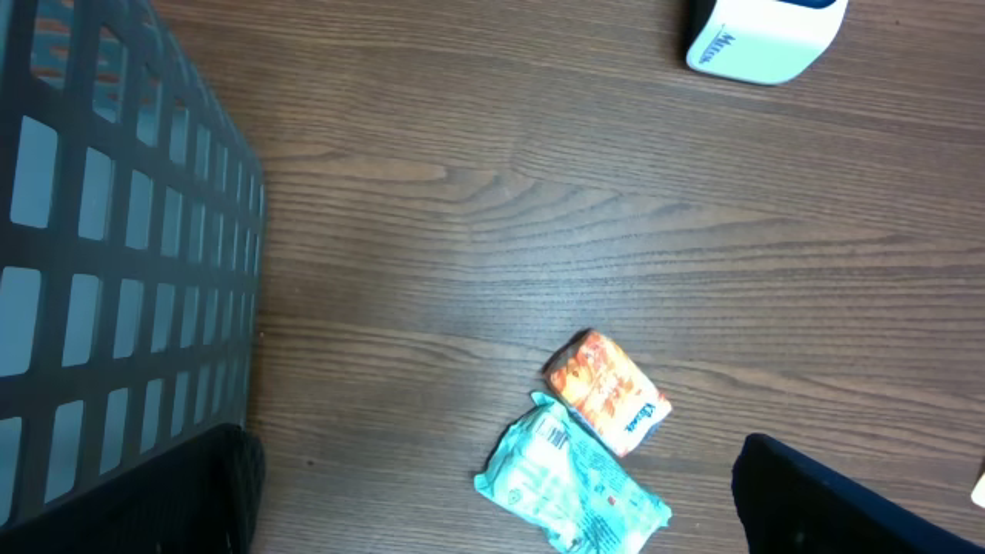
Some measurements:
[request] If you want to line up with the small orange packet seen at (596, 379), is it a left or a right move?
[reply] Right.
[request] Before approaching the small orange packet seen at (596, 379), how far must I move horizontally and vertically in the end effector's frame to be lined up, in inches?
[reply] 2.7 in right, then 5.4 in down.
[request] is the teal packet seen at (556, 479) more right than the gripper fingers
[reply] Yes.
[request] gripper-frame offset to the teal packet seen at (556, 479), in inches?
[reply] 1.7 in right, then 7.8 in down, then 6.8 in forward.
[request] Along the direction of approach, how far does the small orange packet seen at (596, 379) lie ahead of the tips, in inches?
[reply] About 8.0 in.
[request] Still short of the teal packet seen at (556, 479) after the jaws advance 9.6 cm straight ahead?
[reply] Yes.
